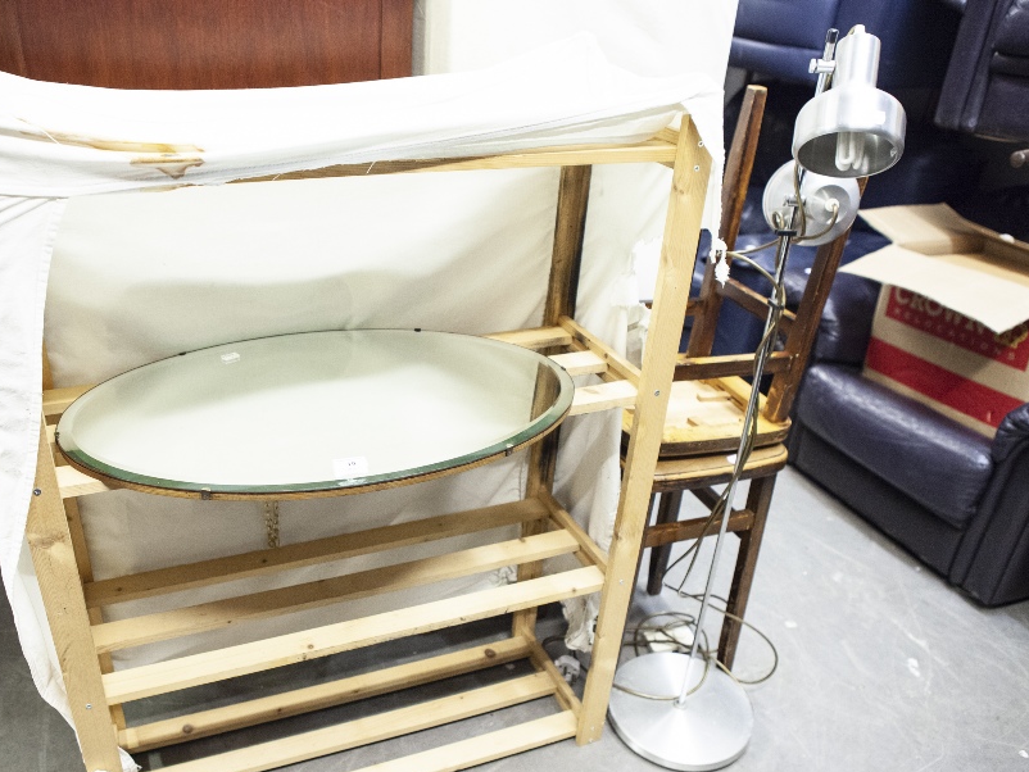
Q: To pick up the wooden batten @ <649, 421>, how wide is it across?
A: 0.05 m
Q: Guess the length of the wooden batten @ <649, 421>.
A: 0.99 m
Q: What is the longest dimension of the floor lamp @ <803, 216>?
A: 1.16 m
